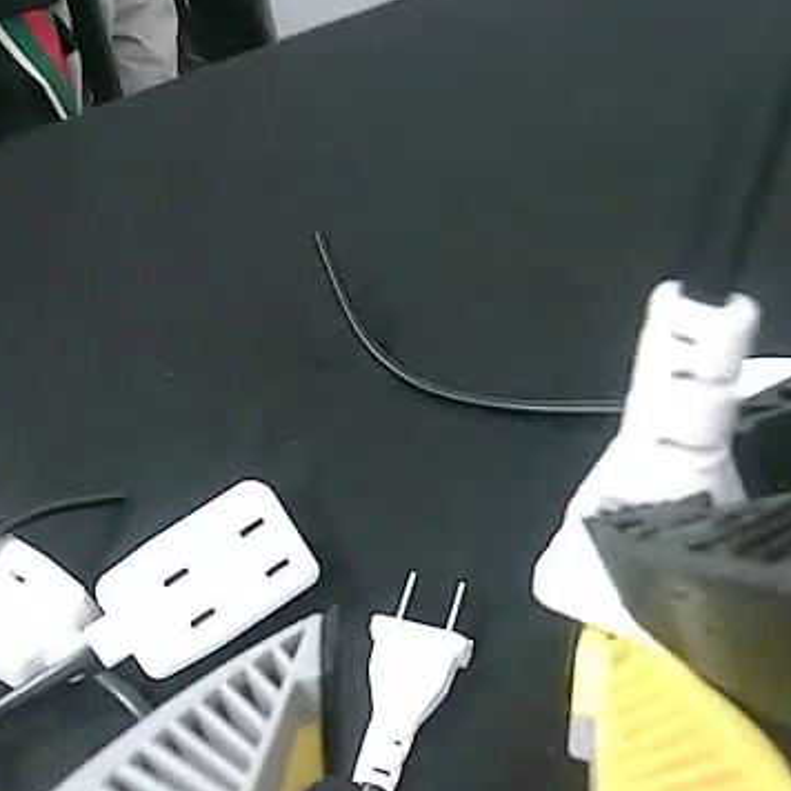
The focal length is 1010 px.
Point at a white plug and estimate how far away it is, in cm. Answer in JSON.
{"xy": [416, 658], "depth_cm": 23.8}
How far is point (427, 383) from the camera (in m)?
0.30
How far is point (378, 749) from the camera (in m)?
0.23
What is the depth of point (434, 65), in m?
0.42
